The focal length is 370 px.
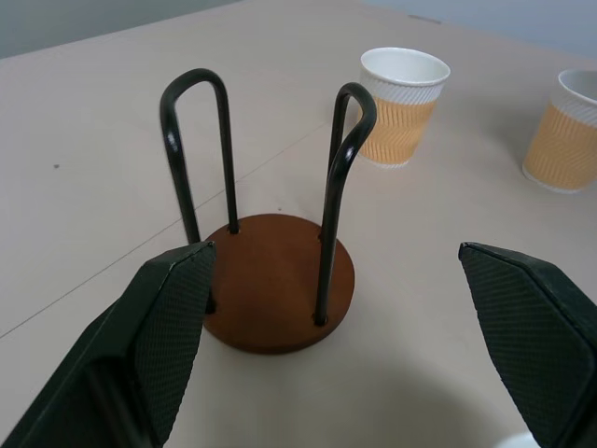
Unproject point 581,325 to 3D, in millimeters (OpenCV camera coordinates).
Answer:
(48, 17, 61)

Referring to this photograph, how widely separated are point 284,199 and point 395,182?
9.5 cm

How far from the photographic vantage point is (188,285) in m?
0.08

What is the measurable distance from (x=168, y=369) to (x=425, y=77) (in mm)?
311

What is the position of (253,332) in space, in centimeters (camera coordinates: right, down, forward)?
(-2.4, 5.6, 19.2)

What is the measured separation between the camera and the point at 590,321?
0.06 meters

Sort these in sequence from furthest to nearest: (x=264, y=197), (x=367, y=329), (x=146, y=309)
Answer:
1. (x=264, y=197)
2. (x=367, y=329)
3. (x=146, y=309)

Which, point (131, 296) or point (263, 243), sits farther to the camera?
point (263, 243)

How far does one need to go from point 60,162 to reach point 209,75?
231 millimetres

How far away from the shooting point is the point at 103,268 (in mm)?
234

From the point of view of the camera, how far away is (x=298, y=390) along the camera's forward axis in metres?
0.18

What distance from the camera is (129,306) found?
0.07 m

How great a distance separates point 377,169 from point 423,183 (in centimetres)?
4.1

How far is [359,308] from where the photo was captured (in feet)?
0.70

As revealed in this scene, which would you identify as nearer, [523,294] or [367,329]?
[523,294]

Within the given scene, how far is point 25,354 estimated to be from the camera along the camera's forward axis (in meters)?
0.20

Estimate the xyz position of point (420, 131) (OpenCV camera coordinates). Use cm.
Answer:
(10.4, -8.1, 31.2)

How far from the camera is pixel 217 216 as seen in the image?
0.880 ft

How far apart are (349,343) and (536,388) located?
0.13 metres

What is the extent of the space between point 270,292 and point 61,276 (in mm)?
135

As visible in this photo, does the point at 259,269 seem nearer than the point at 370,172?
Yes

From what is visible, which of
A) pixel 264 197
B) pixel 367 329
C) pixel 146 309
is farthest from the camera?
pixel 264 197

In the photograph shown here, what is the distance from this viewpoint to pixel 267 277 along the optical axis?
0.22 m
